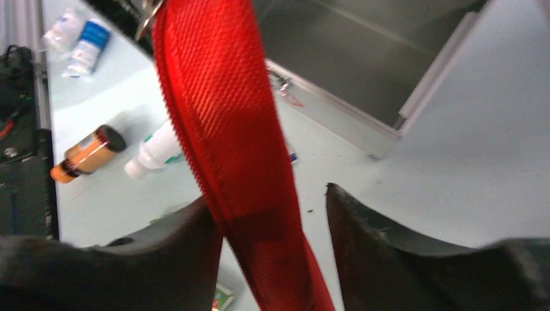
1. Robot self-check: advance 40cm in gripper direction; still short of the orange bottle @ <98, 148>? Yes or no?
no
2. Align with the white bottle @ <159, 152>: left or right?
left
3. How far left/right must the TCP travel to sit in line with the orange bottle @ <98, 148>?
24.2cm to the left
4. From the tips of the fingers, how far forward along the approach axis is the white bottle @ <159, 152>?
roughly 14.9cm
